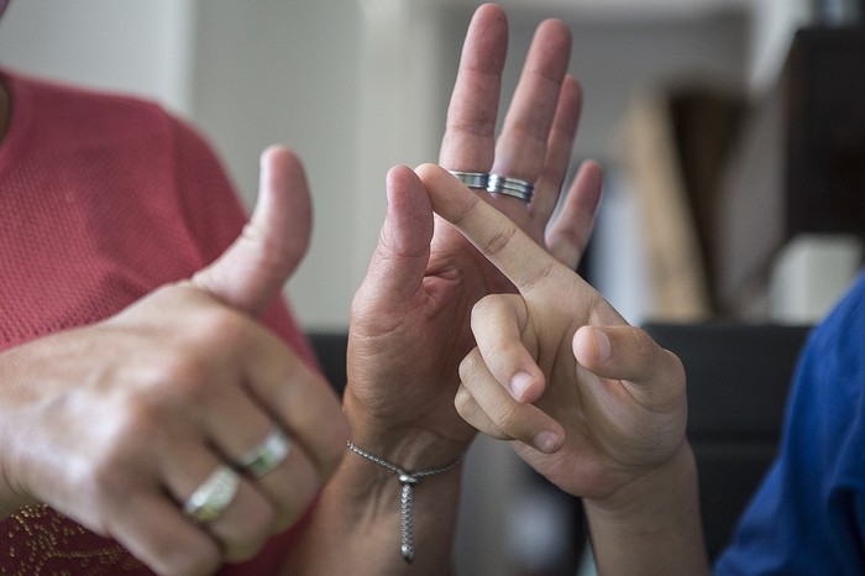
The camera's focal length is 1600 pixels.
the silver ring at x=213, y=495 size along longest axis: 2.0 cm.
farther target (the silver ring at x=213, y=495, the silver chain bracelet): The silver chain bracelet.
